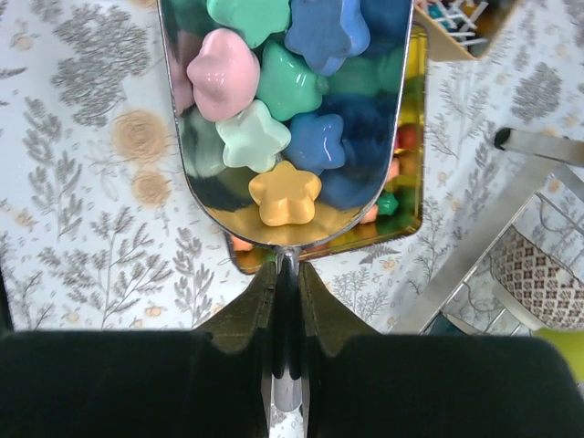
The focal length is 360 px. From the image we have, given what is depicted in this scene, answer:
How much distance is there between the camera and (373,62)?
9.6 cm

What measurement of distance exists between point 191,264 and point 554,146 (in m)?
0.34

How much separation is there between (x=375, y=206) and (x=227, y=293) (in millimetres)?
166

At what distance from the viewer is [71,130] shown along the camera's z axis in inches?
10.39

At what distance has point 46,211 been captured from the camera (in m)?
0.28

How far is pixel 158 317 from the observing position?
339mm

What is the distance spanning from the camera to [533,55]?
0.35m

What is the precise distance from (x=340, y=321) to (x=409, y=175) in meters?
0.25

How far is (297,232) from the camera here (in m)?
0.11

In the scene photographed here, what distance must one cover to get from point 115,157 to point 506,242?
35.8cm

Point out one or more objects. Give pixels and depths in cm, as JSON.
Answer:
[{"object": "pastel star-shaped candies", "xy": [285, 192], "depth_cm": 11.1}, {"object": "gold rectangular tin", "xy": [410, 182], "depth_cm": 31.2}, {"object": "floral-patterned table", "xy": [91, 228], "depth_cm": 29.4}, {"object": "shiny metal scoop", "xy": [210, 208], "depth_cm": 11.0}]

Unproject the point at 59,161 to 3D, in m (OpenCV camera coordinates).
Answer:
(-0.177, -0.046, 0.270)

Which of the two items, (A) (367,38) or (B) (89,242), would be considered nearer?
(A) (367,38)

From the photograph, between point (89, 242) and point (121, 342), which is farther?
point (89, 242)

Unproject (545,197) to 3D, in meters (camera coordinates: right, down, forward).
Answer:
(0.299, -0.030, 0.419)

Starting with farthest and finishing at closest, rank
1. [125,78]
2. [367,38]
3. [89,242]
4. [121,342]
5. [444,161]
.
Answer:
[444,161] → [89,242] → [125,78] → [367,38] → [121,342]

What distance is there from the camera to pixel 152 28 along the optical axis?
0.26 meters

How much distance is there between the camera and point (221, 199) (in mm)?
113
